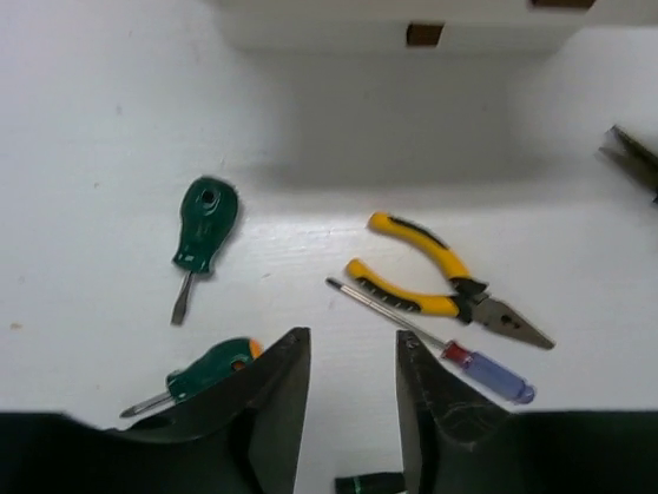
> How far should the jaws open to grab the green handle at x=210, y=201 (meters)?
0.029
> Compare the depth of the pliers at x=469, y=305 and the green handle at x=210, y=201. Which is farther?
pliers
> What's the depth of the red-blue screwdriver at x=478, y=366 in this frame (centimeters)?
33.0
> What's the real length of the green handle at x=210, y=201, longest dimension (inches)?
2.3
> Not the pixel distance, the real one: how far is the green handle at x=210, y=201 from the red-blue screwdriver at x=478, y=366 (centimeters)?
21.2
